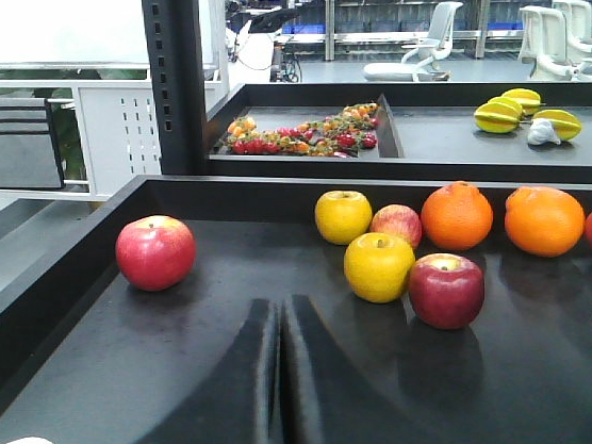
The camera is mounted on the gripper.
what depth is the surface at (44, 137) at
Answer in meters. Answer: 1.661 m, roughly.
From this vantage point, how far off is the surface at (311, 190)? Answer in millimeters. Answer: Somewhere near 825 mm.
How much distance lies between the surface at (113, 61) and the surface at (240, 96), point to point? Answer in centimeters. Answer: About 47.4 cm, straight-line.
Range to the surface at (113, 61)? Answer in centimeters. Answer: Somewhere near 164.9 cm.
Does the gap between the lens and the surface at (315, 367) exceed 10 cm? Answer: no
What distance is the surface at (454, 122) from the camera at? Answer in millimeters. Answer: Depth: 1395 mm.
